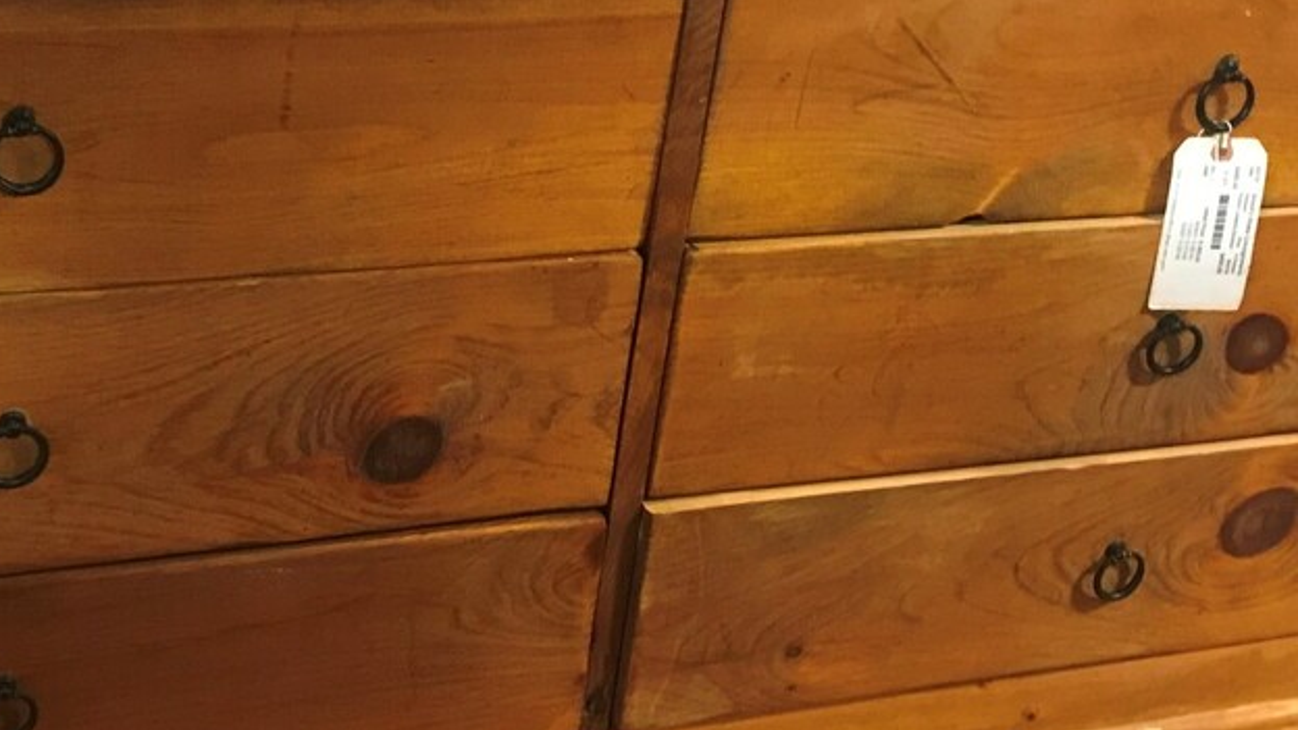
Question: Determine the physical width of the white paper tag at (1209,225).
Answer: ~0.05 m

Question: Determine the length of the white paper tag at (1209,225).
Answer: ~0.09 m

Question: Checking: how far is the white paper tag at (1209,225) from my camera right now?
Answer: ~1.51 m

